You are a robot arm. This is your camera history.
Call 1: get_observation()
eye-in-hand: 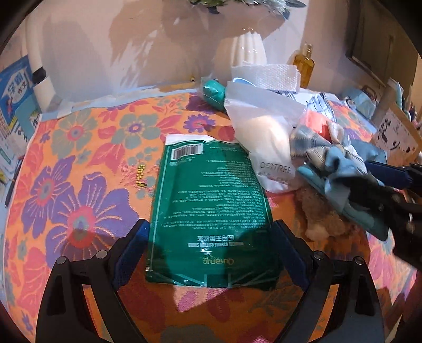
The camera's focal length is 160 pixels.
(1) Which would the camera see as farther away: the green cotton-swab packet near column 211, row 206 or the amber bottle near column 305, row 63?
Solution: The amber bottle
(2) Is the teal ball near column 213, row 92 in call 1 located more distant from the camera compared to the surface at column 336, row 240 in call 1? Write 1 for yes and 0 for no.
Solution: 1
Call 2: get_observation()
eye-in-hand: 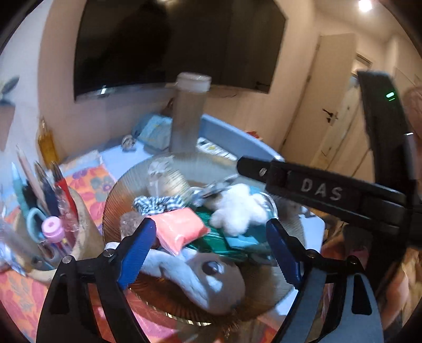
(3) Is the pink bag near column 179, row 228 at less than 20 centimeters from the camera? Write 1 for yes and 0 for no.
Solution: 1
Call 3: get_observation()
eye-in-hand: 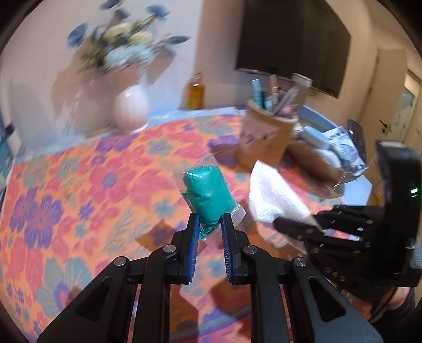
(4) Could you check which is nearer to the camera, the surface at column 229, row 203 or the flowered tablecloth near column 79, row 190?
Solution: The surface at column 229, row 203
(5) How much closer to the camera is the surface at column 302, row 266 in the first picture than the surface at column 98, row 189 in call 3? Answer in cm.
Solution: 16.7 centimeters
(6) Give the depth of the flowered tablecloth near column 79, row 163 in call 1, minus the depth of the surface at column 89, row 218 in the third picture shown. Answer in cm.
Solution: -3.9 centimeters
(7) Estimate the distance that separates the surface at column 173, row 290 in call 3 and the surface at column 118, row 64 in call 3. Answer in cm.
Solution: 38.6 centimeters
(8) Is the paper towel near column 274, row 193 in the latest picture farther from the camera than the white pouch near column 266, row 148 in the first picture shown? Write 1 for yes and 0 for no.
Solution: 1
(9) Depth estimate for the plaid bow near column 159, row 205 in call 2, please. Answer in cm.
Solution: 19.2 centimeters
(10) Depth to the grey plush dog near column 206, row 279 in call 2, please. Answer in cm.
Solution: 12.0 centimeters
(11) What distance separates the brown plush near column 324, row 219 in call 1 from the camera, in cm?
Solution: 9.6 centimeters
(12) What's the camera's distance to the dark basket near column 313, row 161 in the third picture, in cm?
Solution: 27.8 centimeters
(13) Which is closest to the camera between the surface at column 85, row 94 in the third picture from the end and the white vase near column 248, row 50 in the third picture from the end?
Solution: The white vase near column 248, row 50 in the third picture from the end
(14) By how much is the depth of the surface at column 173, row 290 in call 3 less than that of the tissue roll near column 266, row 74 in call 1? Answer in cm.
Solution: 5.6 centimeters
